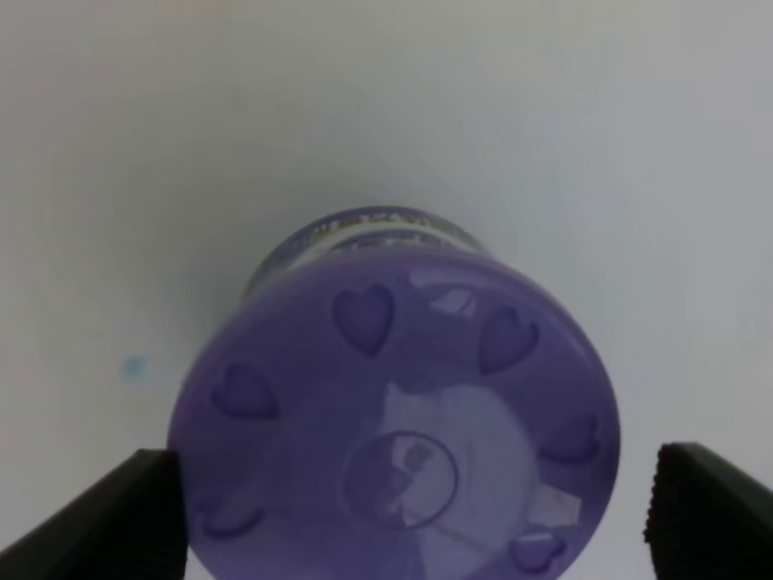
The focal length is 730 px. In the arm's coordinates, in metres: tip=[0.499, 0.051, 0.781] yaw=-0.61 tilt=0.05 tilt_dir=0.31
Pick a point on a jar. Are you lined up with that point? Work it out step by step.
Jar: at (399, 424)
Where the gripper would land: (412, 473)
Gap right in the image ≈ -0.002 m
Gap up in the image ≈ 0.015 m
Image right, in the arm's axes = (cos(yaw), sin(yaw)) = (cos(-0.61), sin(-0.61)) = (0.820, -0.573)
Image up, in the arm's axes = (-sin(yaw), cos(yaw)) = (0.573, 0.820)
Move = gap right × image right + gap up × image up = -0.002 × (0.820, -0.573) + 0.015 × (0.573, 0.820) = (0.007, 0.013) m
Target = tip + move = (0.499, 0.051) + (0.007, 0.013) = (0.506, 0.064) m
Length of the move = √(0.007² + 0.013²) = 0.015 m
Lined up (within 0.02 m)? 0.015 < 0.02, so yes
